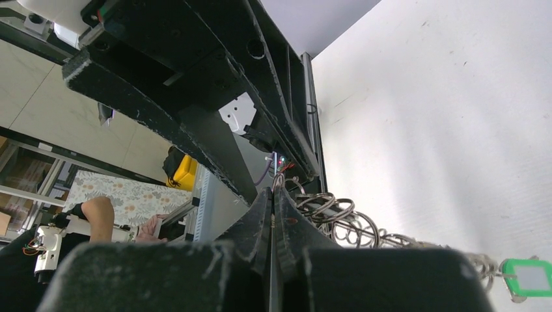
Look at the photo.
Comparing how far pixel (x=358, y=146) and pixel (x=85, y=124) are from the camera, the nearer is pixel (x=358, y=146).
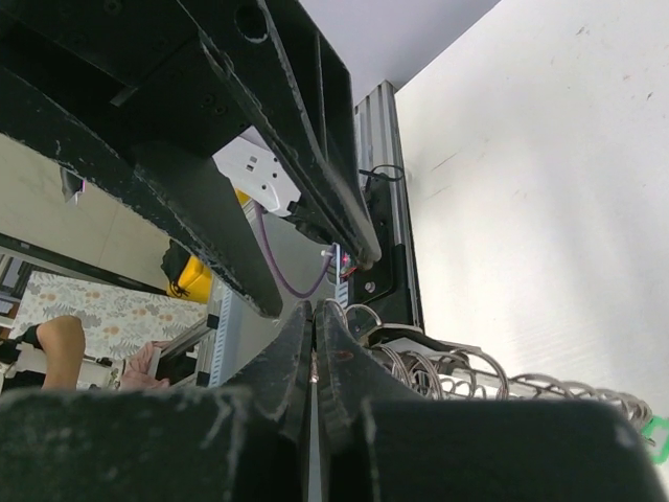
Comparing how far pixel (x=599, y=143) and pixel (x=294, y=138) are from the camera, the nearer is pixel (x=294, y=138).
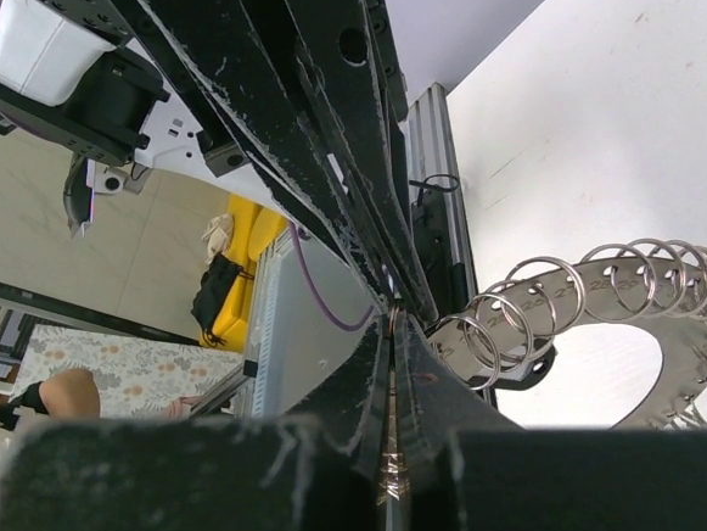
Comparing how far pixel (x=27, y=328) and pixel (x=443, y=119) are from the camera, the nearer is pixel (x=443, y=119).
